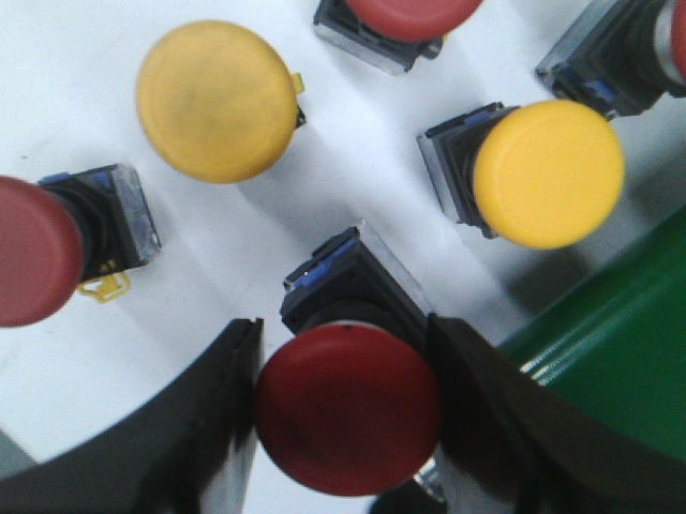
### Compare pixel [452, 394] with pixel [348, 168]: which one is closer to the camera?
Pixel [452, 394].

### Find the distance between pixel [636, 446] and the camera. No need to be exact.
3 inches.

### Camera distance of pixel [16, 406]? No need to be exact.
8 inches.

